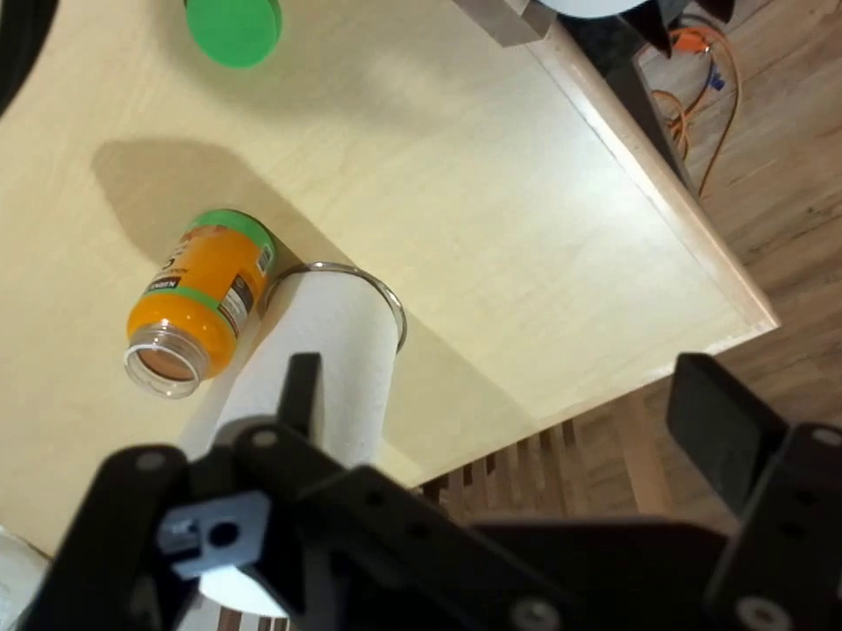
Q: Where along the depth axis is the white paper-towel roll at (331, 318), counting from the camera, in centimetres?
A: 57.9 cm
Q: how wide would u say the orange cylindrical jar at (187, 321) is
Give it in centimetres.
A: 8.3 cm
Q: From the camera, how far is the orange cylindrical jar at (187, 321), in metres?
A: 0.504 m
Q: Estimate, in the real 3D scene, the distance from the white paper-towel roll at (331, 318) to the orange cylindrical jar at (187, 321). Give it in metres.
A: 0.130 m
